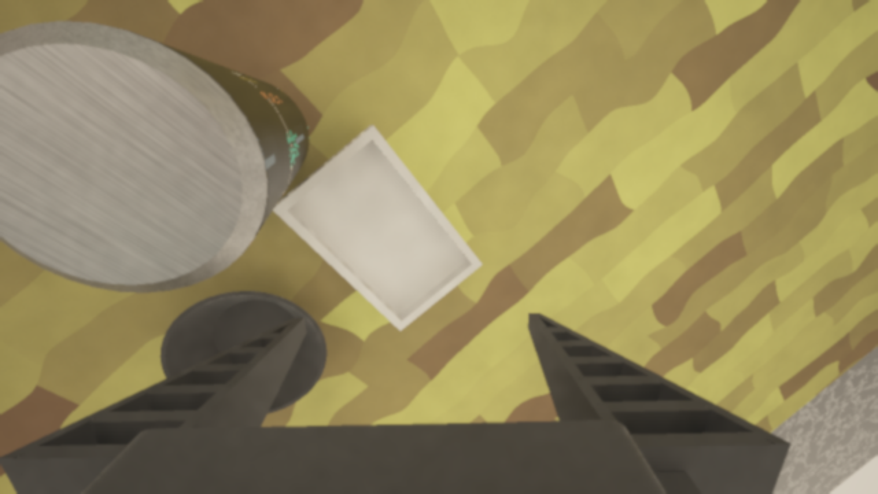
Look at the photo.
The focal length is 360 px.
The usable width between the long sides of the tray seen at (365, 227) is 6.0cm.
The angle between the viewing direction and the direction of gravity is 25°.
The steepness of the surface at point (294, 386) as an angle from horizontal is 58°.
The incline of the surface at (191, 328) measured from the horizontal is 56°.
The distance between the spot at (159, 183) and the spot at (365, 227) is 14.6cm.
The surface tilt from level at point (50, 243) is 0°.
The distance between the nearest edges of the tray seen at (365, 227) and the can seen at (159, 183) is 0.6cm.
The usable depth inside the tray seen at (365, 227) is 0.8cm.
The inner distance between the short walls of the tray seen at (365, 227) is 10.0cm.
